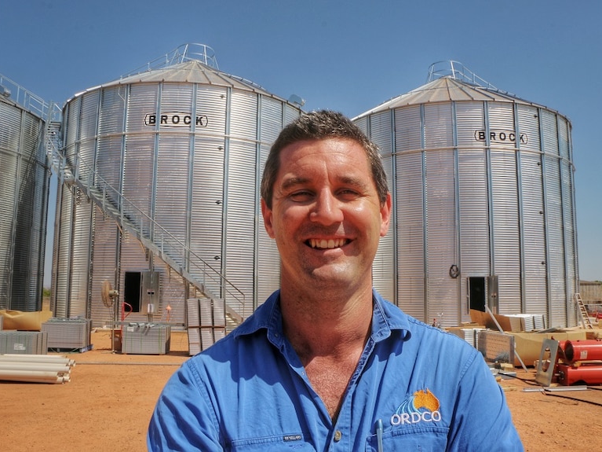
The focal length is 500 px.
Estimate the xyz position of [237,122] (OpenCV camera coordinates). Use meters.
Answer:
(-3.27, -5.34, 25.89)

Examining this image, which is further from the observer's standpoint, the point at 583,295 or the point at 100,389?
the point at 583,295

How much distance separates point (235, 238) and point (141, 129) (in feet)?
23.8

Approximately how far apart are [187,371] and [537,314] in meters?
26.4

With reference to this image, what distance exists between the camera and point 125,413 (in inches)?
383

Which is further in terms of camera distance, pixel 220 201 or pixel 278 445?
pixel 220 201

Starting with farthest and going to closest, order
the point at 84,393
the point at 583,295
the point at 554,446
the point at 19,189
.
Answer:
the point at 583,295 > the point at 19,189 > the point at 84,393 > the point at 554,446

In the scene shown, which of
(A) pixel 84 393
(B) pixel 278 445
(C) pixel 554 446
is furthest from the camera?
(A) pixel 84 393

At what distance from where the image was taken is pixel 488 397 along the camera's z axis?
2124 mm

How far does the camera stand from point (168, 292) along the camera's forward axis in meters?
24.0

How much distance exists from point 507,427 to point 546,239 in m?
27.3

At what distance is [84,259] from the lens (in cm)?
2529

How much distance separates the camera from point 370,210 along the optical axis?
238 cm

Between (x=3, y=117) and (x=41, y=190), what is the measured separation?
5.66m

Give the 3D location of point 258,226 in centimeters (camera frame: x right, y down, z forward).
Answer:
(-217, 4, 2572)

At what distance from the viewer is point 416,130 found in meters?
27.5

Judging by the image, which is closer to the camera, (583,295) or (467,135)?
(467,135)

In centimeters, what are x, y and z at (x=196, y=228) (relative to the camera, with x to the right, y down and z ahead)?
(-509, 11, 2457)

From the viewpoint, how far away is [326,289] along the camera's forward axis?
7.47 ft

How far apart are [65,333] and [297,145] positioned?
1810 centimetres

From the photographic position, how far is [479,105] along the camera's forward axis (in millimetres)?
26858

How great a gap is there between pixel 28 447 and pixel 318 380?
23.8 ft

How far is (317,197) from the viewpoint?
2337 millimetres
